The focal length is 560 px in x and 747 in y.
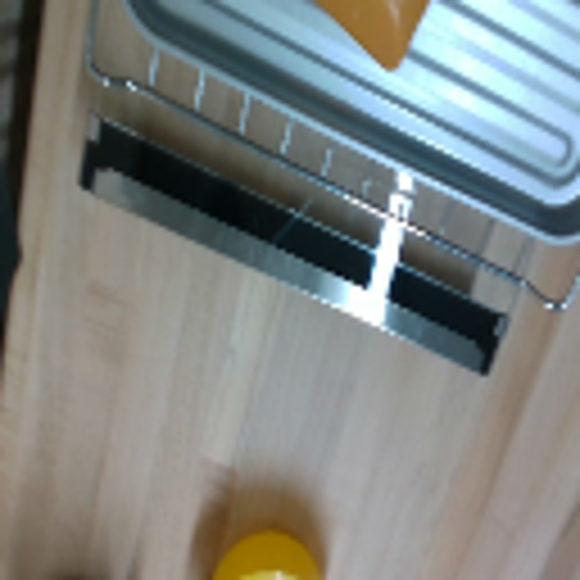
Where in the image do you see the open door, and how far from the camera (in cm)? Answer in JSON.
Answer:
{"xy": [274, 228], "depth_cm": 32.2}

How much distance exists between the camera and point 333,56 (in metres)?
0.264

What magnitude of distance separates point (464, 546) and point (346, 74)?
0.268 metres

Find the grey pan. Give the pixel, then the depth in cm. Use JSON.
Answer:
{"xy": [296, 79], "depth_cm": 26.7}

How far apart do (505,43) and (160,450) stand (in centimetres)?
28.4

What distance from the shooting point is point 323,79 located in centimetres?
26.6

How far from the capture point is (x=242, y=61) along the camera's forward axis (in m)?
0.264

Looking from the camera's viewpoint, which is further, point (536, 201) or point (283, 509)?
point (283, 509)

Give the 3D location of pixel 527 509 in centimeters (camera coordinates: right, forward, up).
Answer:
(16.3, 38.7, -11.4)

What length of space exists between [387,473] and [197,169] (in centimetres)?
20.4

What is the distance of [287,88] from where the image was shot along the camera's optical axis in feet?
0.867

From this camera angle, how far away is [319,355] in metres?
0.369

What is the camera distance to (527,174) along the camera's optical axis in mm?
277

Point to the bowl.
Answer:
(269,555)

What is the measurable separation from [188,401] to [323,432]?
0.094 metres

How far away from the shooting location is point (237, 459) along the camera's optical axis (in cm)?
38.9

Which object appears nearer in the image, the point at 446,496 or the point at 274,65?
the point at 274,65

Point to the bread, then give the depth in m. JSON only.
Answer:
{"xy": [378, 24], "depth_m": 0.231}

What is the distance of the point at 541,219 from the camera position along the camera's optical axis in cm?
27.9

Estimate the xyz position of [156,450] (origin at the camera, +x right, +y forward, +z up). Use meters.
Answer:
(-0.093, 0.389, -0.084)
